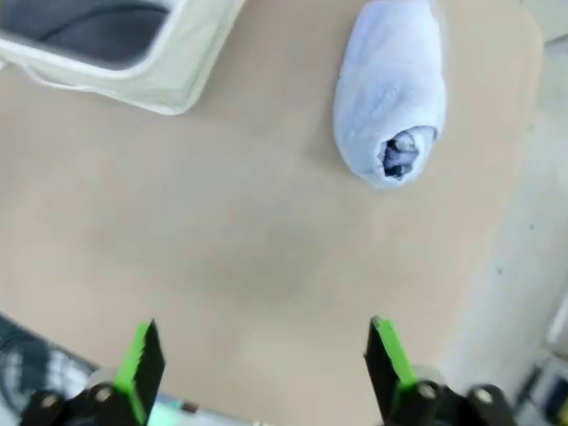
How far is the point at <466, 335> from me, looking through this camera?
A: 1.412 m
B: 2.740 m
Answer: A
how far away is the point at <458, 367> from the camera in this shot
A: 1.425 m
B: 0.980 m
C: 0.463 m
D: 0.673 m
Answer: A
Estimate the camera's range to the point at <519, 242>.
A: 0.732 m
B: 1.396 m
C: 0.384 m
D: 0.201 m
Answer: B
